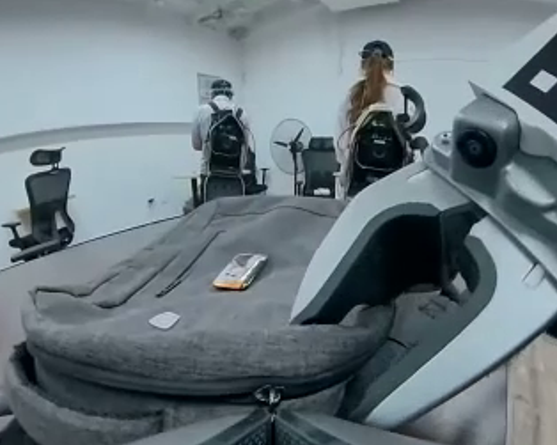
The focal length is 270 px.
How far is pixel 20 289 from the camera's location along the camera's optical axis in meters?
0.328

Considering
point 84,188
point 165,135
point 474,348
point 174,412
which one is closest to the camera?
point 474,348

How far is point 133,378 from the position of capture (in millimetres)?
108

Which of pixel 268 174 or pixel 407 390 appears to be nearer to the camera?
pixel 407 390

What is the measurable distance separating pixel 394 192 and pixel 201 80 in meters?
4.432

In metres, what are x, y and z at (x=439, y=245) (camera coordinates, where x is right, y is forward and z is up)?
(0.085, 0.131, -0.009)

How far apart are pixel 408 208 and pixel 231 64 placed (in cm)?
488.8

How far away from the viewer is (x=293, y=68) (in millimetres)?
3827

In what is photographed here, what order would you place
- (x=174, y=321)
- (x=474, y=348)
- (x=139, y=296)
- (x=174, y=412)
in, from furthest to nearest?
(x=139, y=296), (x=174, y=321), (x=174, y=412), (x=474, y=348)

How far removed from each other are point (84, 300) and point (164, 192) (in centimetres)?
384.2

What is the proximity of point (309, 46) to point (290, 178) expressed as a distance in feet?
6.342

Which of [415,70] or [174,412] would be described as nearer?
[174,412]

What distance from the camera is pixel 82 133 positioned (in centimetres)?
273.2

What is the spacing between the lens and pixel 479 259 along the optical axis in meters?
0.093

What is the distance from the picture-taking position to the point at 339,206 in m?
0.420

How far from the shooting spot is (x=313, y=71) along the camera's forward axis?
3.668 meters

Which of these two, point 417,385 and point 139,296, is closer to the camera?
point 417,385

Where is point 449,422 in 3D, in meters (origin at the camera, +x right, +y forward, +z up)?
(0.129, 0.140, -0.138)

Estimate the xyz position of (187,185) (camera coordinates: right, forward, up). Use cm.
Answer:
(-139.0, 404.2, 60.2)

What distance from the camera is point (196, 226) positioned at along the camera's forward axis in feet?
1.367

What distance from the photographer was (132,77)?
3.047 meters

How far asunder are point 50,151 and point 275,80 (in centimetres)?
322.4

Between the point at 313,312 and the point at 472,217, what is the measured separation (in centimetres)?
8.9
